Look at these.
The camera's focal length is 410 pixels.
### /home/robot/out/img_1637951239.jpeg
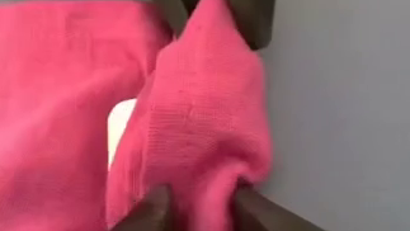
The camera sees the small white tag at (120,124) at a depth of 114 mm.
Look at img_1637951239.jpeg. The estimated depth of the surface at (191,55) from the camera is 99 mm.
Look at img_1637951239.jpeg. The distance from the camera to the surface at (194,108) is 94 mm.
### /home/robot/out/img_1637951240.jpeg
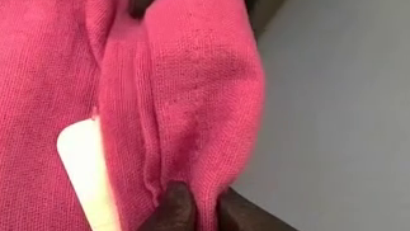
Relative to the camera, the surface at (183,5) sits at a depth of 114 mm.
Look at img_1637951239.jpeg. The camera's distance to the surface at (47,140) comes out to 116 mm.
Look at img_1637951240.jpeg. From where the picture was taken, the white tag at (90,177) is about 114 mm away.
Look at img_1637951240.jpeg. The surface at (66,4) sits 134 mm from the camera.
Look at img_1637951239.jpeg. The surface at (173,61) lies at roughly 100 mm from the camera.
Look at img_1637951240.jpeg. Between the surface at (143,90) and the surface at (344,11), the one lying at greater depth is the surface at (344,11).
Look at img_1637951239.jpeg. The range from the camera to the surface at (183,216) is 95 mm.
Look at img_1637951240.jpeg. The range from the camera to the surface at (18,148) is 111 mm.
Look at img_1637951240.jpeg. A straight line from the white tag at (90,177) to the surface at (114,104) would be 22 mm long.
